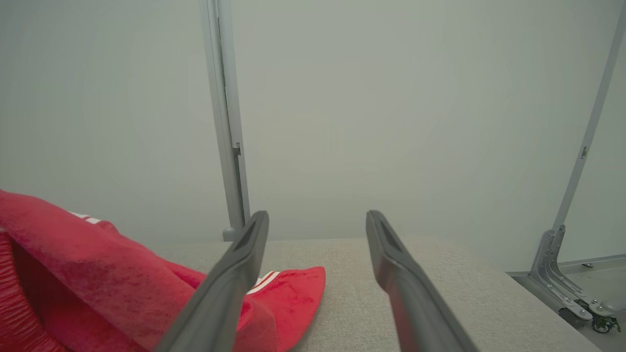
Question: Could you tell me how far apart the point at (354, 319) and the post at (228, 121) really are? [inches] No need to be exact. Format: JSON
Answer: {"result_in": 23}

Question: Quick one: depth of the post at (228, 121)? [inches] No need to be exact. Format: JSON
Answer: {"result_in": 26}

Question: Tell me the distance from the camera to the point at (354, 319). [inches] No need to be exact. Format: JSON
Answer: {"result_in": 10}

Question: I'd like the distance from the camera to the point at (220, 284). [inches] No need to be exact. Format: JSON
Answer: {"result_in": 3}

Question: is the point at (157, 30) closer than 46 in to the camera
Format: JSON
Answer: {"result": true}

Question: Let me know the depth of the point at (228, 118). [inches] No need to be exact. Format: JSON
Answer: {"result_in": 26}

